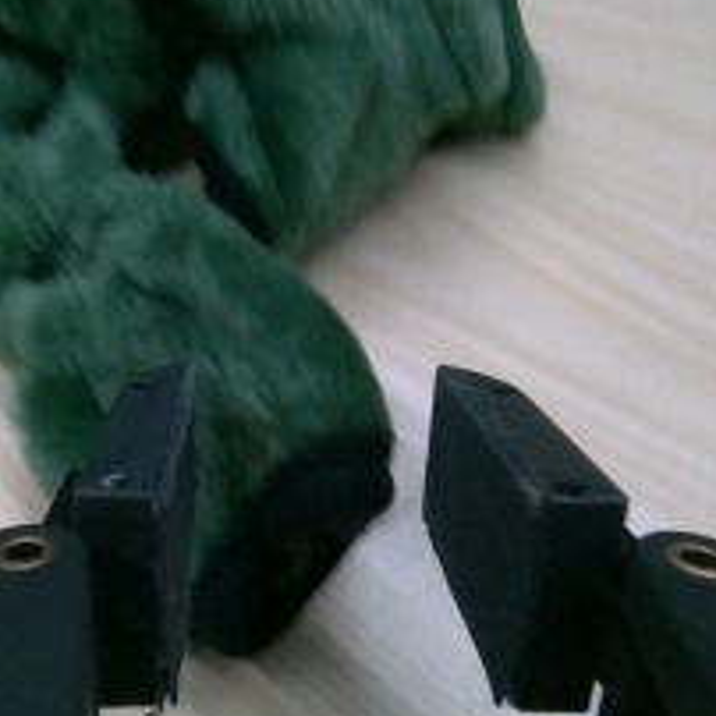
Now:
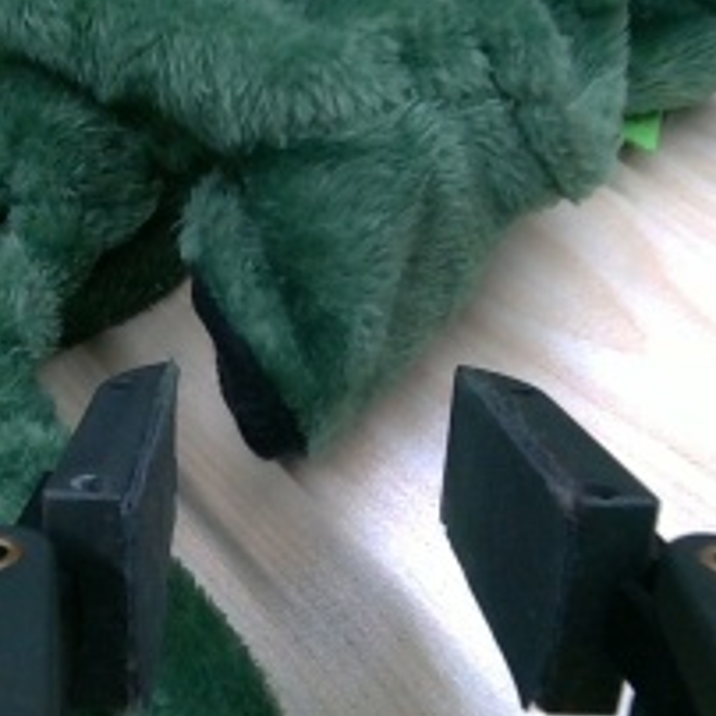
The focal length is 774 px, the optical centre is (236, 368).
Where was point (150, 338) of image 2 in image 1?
hidden
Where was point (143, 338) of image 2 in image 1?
hidden
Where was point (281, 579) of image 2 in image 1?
hidden
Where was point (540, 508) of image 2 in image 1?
on the gripper
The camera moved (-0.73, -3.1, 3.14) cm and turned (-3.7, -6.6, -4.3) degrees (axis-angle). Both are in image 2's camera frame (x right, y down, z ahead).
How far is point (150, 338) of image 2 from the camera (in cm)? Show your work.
In image 1: hidden, so can't triangulate
Depth ≈ 16.1 cm
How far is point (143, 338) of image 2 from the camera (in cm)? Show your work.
In image 1: hidden, so can't triangulate
Depth ≈ 16.1 cm
